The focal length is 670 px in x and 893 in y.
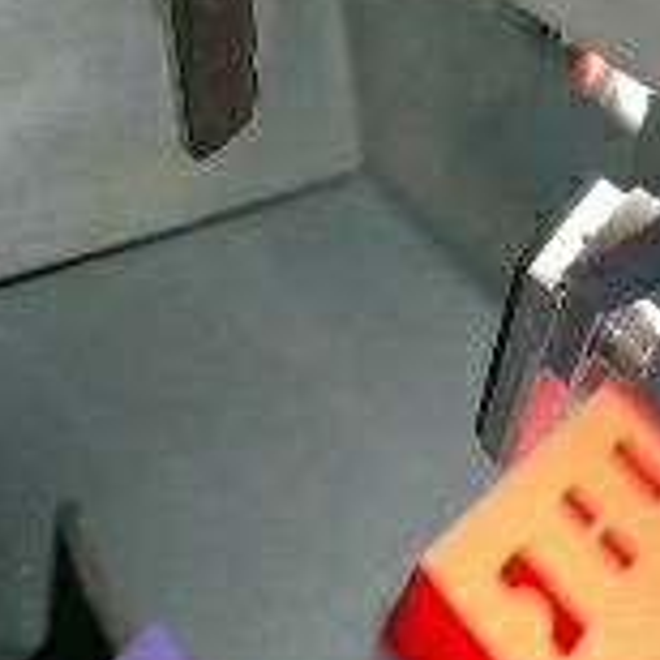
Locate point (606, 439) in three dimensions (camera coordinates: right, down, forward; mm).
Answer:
(173, 52, 418)

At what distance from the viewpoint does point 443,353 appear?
0.506 meters

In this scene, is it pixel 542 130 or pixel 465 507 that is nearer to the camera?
pixel 465 507

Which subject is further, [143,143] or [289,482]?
[143,143]

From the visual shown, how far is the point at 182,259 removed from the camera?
18.16 inches

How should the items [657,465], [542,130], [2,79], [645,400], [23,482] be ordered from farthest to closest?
[542,130] > [645,400] > [657,465] > [2,79] > [23,482]

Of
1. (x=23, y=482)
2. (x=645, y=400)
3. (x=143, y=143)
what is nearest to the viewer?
(x=23, y=482)

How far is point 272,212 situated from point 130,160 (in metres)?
0.126

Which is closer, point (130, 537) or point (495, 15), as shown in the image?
point (130, 537)

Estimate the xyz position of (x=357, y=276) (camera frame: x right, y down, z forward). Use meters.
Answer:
(0.022, -0.031, 0.529)

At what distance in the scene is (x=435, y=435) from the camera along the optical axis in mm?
445

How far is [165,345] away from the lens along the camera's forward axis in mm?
404

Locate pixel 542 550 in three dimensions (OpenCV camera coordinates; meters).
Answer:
(0.107, 0.084, 0.335)

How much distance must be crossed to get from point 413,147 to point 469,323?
0.446 ft

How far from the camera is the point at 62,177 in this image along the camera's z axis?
1.348 ft

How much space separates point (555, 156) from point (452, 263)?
106 millimetres

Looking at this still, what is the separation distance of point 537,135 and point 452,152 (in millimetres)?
72

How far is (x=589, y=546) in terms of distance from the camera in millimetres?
350

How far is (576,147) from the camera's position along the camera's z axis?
53.5 centimetres

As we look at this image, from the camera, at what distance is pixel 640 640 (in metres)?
0.321

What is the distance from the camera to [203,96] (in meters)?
0.159

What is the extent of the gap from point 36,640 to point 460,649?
18.3 centimetres

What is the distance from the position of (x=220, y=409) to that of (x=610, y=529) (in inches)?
8.84
